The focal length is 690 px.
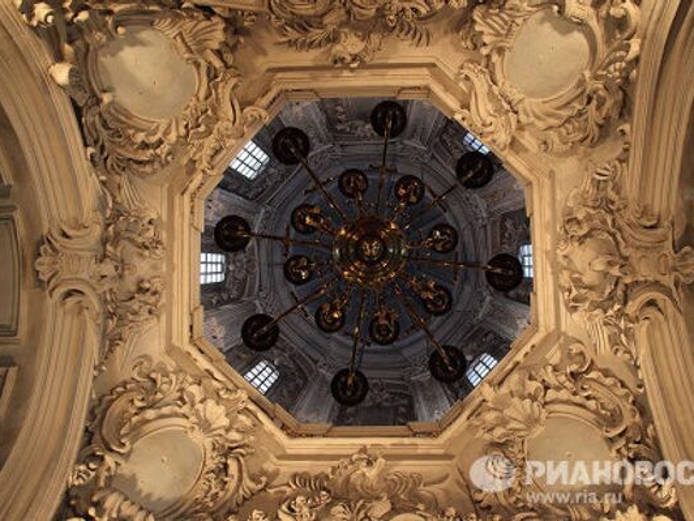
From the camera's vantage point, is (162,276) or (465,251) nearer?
(162,276)

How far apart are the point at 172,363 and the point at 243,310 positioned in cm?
744

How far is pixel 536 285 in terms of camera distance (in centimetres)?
990

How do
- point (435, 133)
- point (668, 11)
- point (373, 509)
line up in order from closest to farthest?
point (668, 11) < point (373, 509) < point (435, 133)

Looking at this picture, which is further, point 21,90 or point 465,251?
point 465,251

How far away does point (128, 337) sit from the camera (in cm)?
954

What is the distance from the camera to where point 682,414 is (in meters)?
7.65

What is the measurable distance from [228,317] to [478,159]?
28.2ft

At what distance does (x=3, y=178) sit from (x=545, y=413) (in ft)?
24.3

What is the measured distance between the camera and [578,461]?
887 cm

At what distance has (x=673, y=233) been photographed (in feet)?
26.5

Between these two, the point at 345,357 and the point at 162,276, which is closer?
the point at 162,276

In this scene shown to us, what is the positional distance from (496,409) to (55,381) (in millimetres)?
5872

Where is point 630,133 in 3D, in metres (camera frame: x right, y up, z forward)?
(3.50, 1.56, 8.36)

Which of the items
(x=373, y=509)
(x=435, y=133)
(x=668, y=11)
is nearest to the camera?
(x=668, y=11)

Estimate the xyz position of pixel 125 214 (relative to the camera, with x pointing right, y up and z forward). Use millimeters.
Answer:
(-3018, 623, 9437)

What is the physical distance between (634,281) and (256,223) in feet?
36.5

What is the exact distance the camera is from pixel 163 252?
32.6 feet

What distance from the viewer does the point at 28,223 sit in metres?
8.33

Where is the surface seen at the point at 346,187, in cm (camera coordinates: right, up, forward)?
(-1, 116, 1088)

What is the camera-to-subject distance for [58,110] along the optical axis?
26.4 feet

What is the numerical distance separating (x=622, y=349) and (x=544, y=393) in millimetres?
1341

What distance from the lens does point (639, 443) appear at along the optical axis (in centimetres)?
820
